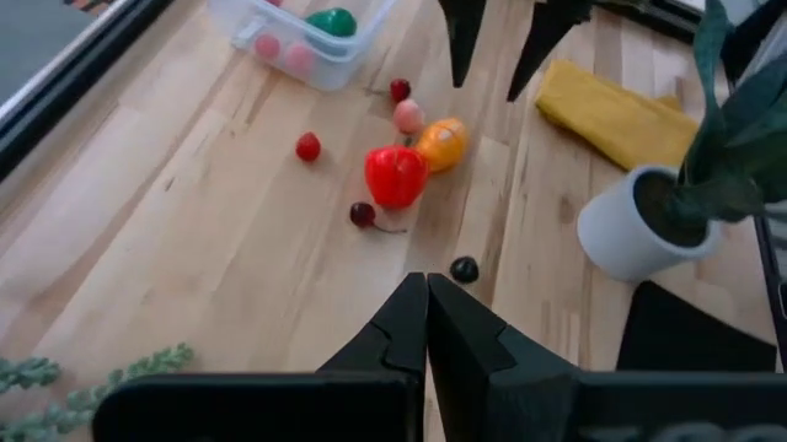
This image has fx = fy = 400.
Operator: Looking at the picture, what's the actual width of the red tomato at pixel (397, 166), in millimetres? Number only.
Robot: 54
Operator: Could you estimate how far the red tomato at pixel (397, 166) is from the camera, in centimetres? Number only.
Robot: 33.9
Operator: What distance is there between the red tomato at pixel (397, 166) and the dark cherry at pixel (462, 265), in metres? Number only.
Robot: 0.103
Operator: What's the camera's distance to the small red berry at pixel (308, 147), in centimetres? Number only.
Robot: 36.3
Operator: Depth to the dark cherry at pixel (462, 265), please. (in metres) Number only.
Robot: 0.348
